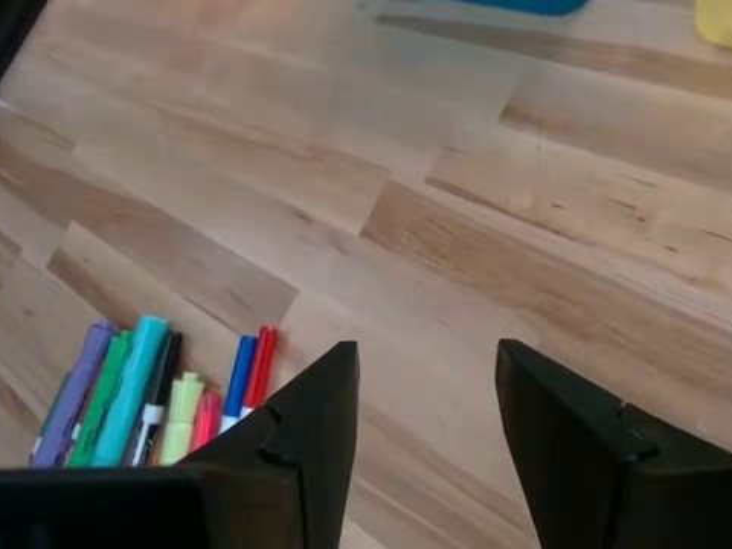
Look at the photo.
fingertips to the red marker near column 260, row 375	20.3cm
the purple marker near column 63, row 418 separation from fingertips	33.3cm
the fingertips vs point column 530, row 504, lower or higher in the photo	higher
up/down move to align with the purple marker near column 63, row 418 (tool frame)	down: 15.5cm
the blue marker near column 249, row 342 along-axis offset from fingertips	16.7cm
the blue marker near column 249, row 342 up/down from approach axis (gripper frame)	down: 8.6cm
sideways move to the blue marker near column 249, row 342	left: 9.1cm
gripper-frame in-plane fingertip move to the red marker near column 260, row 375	left: 8.3cm, then down: 10.1cm
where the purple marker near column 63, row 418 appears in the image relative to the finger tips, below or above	below
